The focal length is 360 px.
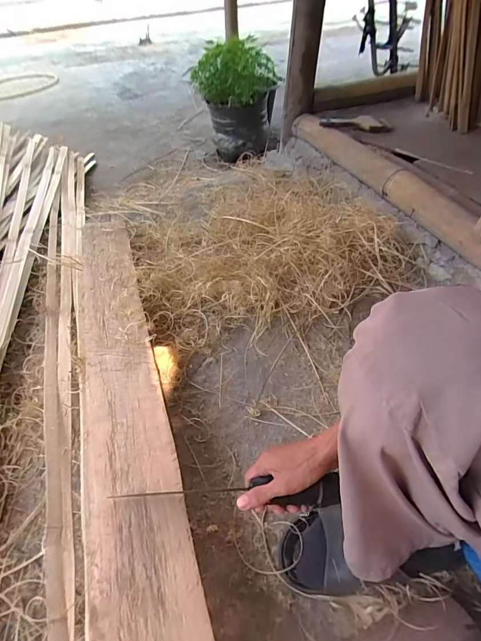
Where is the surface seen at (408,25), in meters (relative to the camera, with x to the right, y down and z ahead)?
(0.586, -1.025, 1.257)

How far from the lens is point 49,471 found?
1.772 ft

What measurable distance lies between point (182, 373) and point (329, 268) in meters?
0.394

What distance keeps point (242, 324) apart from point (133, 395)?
0.306 meters

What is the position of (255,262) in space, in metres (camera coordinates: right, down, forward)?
(0.039, -0.148, 0.920)

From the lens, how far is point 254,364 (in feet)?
2.495

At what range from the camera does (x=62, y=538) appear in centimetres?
49.3

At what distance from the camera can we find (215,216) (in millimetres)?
1032

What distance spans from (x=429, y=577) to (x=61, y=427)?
23.81 inches

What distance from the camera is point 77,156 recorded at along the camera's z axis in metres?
1.440

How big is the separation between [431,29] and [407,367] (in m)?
1.515

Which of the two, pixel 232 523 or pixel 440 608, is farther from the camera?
pixel 232 523

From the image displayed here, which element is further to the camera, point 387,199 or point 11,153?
point 11,153

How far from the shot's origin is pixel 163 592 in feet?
1.373

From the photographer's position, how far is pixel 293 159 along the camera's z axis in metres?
1.249

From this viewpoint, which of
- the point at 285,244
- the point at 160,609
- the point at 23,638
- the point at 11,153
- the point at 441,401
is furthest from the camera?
the point at 11,153

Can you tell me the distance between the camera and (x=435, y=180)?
0.902 meters

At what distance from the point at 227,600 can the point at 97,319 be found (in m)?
0.536

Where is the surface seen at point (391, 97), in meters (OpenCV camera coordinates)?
(0.524, -0.773, 1.252)

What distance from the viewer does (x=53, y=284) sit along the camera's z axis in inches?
35.04

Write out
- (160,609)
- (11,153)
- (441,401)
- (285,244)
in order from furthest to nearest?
(11,153)
(285,244)
(160,609)
(441,401)

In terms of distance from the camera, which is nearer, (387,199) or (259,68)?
(387,199)

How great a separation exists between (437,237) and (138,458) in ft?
2.541
